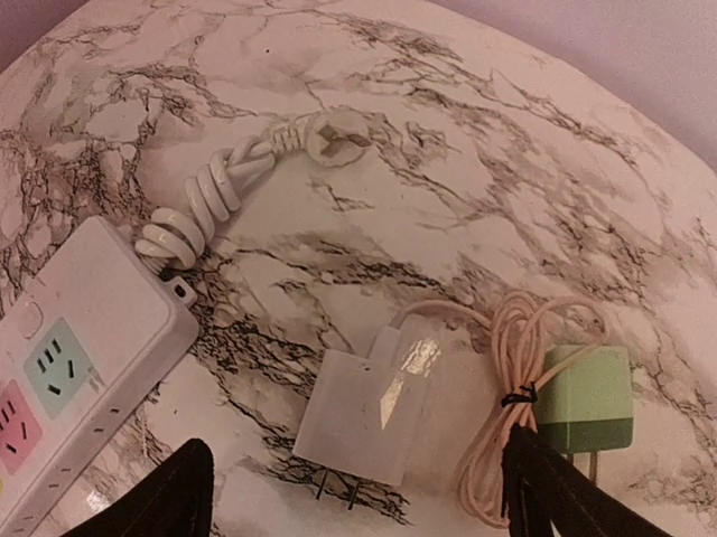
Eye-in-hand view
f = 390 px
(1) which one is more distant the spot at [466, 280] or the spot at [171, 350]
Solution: Ranking the spot at [466, 280] and the spot at [171, 350] by depth, the farther comes out as the spot at [466, 280].
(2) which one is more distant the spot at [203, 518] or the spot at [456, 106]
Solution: Ranking the spot at [203, 518] and the spot at [456, 106] by depth, the farther comes out as the spot at [456, 106].
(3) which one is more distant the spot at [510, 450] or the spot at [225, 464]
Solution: Ranking the spot at [510, 450] and the spot at [225, 464] by depth, the farther comes out as the spot at [225, 464].
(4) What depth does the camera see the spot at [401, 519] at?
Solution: The distance from the camera to the spot at [401, 519] is 5.3 in.
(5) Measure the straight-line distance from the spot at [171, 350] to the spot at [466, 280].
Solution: The segment joining the spot at [171, 350] and the spot at [466, 280] has a length of 5.4 in.
